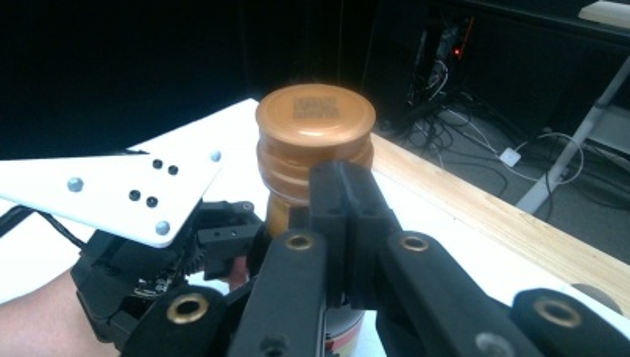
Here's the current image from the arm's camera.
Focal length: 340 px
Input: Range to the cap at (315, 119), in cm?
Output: 9.5 cm
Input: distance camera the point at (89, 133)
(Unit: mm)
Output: 700 mm
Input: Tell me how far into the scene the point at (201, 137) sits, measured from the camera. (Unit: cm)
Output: 50.4 cm
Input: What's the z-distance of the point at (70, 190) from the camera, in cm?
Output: 11.3 cm
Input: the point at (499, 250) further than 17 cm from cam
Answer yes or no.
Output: yes
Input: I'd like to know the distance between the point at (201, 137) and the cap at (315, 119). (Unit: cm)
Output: 44.5 cm
